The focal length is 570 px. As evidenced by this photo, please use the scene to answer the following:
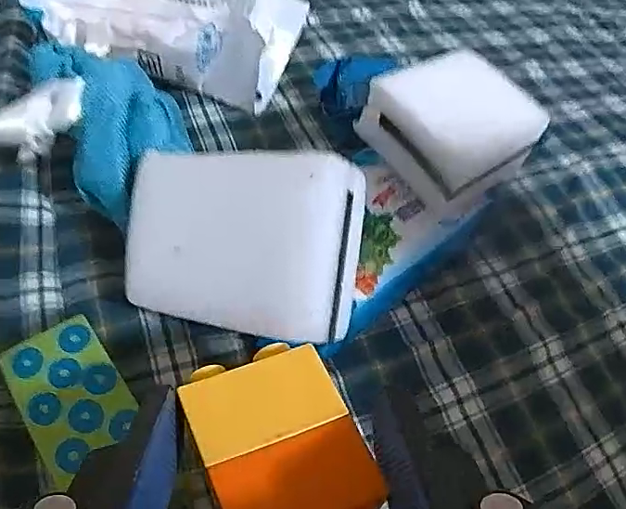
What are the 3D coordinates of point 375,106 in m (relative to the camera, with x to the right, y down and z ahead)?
(0.020, -0.048, 0.179)

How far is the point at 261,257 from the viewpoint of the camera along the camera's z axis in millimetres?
138

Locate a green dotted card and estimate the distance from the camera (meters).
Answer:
(71, 397), 0.135 meters

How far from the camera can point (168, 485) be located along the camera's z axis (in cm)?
10.1

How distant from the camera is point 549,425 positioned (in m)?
0.159

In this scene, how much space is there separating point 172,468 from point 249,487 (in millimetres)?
16

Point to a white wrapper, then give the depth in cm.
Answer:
[187,32], 22.5 cm

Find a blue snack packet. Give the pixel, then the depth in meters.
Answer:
(401,237), 0.176 meters

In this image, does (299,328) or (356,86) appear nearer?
(299,328)

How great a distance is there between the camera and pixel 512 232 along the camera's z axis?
211 mm

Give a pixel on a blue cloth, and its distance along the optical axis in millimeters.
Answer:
(116, 126), 156 millimeters

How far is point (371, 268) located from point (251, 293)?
0.043m

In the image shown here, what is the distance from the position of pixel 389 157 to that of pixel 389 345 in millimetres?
62

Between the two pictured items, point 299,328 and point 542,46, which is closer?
point 299,328

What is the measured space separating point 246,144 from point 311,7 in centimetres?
14.0

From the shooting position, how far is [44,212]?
0.193 m

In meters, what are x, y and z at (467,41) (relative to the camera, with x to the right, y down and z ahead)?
(0.094, -0.127, 0.317)

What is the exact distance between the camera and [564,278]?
7.84 inches

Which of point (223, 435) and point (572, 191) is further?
point (572, 191)

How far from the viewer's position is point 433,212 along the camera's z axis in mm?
181

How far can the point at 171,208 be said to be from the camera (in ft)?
0.475
